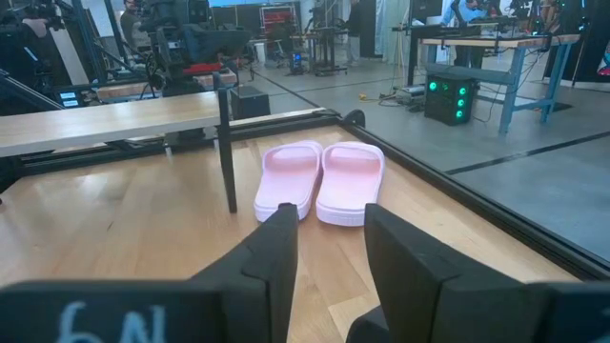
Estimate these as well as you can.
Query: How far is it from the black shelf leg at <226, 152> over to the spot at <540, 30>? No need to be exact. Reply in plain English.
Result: 3.8 metres
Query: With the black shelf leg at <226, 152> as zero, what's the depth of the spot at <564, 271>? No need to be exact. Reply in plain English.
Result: Something like -0.1 metres.
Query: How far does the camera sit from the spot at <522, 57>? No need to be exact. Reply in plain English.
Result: It's 2.8 metres away.
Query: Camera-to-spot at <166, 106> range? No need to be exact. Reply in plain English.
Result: 0.5 metres from the camera.
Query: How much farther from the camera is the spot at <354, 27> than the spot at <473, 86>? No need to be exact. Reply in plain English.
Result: By about 1.6 metres.
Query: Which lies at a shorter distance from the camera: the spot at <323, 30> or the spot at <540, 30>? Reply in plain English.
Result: That would be the spot at <540, 30>.
